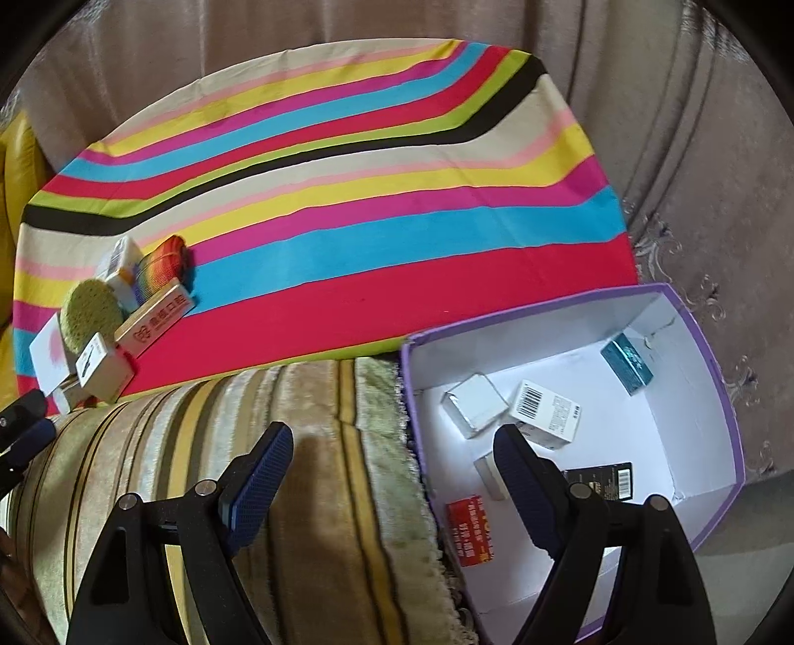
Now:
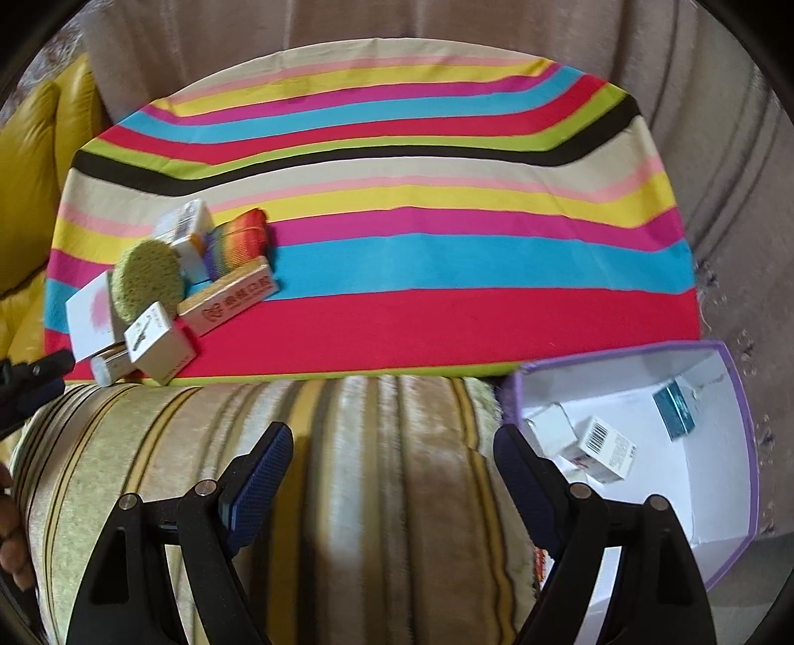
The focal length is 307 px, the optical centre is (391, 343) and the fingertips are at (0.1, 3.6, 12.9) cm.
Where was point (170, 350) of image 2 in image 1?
[111, 372]
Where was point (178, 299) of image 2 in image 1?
[116, 328]
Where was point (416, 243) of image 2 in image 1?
[312, 240]
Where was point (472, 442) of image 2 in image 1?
[346, 416]
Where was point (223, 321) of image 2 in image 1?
[152, 341]
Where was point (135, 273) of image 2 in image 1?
[77, 311]
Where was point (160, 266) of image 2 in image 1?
[98, 301]
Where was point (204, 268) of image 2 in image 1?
[134, 297]
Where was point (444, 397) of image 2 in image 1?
[321, 377]
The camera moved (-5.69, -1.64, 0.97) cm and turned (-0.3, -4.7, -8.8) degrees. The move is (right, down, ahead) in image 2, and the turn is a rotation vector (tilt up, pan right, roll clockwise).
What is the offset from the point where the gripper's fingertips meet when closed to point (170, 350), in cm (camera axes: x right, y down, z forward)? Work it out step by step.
Same point in image 1: (111, 372)
Lens distortion: too large to triangulate
Depth by eye ≈ 18.0 cm
Right of the camera ≈ -16.1 cm
Down from the camera ≈ 0.5 cm
From the fingertips = (right, down, depth) - fingertips = (-16.1, 0.5, 18.0) - (0.1, 3.6, 12.9) = (-16.2, -3.1, 5.1) cm
Would the fingertips close on that exact spot? no
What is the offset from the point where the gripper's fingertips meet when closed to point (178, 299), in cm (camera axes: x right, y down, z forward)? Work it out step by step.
Same point in image 1: (116, 328)
Lens distortion: too large to triangulate
Depth by eye ≈ 22.5 cm
Right of the camera ≈ -19.2 cm
Down from the camera ≈ -3.9 cm
From the fingertips = (right, down, depth) - fingertips = (-19.2, -3.9, 22.5) - (0.1, 3.6, 12.9) = (-19.3, -7.5, 9.6) cm
Would the fingertips close on that exact spot? no
